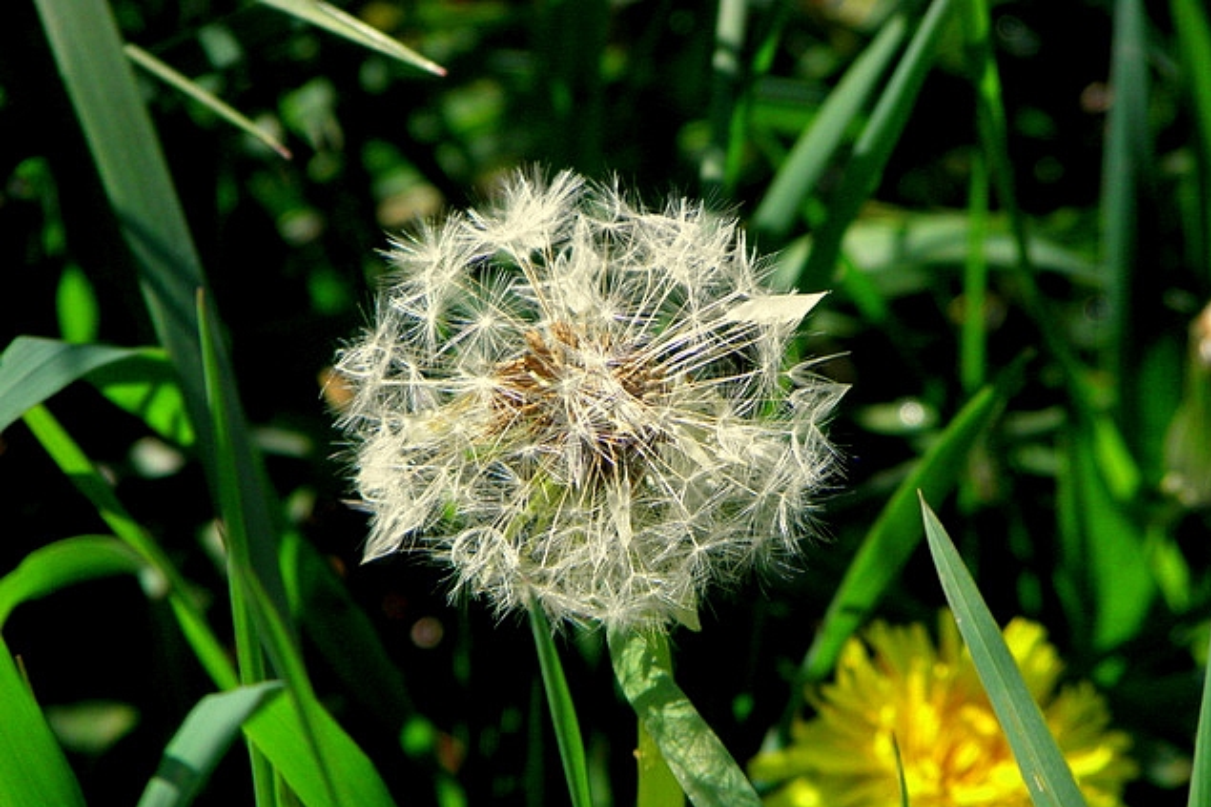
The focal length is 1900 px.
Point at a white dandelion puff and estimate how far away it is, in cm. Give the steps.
Location: (588, 405)
Endpoints: (348, 348), (832, 466)
Apparent size = √((832 - 348)² + (466 - 348)²) = 498 px
Real size ≈ 4.4 cm
Distance = focal length · real size / apparent size = 1900 · 4.4 / 498 = 16.8 cm
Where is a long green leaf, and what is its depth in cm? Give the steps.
Location: (904, 525)
Endpoints: (801, 678), (1015, 365)
Apparent size = √((1015 - 801)² + (678 - 365)²) = 379 px
Real size ≈ 3.8 cm
Distance = focal length · real size / apparent size = 1900 · 3.8 / 379 = 19.1 cm
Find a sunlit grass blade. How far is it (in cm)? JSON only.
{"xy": [1040, 758], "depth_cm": 15.4}
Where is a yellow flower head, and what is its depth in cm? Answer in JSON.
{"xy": [939, 785], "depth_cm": 19.1}
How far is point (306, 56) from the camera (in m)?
0.249
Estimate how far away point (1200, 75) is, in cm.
21.9
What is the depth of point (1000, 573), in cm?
23.8
